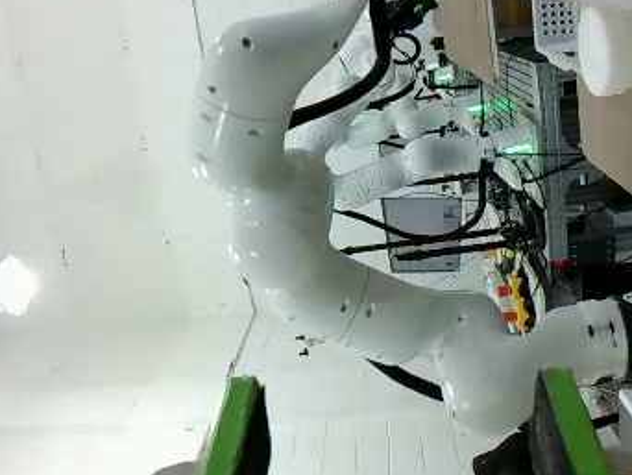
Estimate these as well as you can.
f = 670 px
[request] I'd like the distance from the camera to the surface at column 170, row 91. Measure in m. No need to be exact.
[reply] Around 4.6 m.
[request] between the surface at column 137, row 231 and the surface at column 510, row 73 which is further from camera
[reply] The surface at column 137, row 231.
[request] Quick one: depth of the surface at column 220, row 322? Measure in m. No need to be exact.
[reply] Around 5.0 m.
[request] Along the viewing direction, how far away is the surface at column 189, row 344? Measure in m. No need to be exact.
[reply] Around 4.7 m.
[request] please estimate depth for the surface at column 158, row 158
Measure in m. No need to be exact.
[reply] Around 4.8 m.
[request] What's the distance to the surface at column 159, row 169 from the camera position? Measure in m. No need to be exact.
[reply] Around 4.8 m.
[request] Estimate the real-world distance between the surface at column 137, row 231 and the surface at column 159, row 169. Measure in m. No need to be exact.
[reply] Around 0.5 m.
